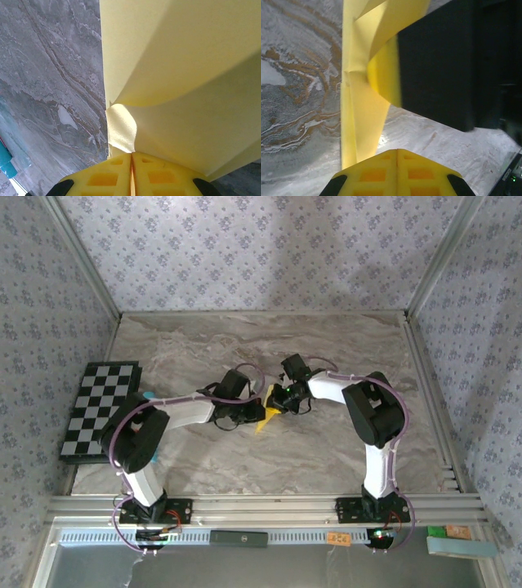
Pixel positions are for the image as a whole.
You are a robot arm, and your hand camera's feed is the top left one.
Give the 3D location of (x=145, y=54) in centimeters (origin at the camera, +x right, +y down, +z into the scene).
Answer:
(0.5, -1.6, 6.2)

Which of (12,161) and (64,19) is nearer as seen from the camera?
(64,19)

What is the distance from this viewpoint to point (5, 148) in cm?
35.8

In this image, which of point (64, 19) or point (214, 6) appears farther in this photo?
point (64, 19)

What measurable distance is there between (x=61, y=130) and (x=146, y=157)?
3.35 inches

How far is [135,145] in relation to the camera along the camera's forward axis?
0.086 metres

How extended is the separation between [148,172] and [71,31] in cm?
7.1

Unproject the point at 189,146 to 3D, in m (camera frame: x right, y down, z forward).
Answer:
(0.023, 0.019, 0.068)

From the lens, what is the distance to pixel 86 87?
0.094m

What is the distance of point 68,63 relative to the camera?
0.095 metres

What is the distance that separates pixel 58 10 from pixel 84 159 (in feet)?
0.347

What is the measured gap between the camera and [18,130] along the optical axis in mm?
235

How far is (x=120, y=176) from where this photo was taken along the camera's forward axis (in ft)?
0.219

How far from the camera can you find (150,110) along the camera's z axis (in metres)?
0.072

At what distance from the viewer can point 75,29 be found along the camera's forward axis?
0.261 feet

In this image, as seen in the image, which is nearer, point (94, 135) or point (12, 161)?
point (94, 135)

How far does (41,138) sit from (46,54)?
4.44 inches
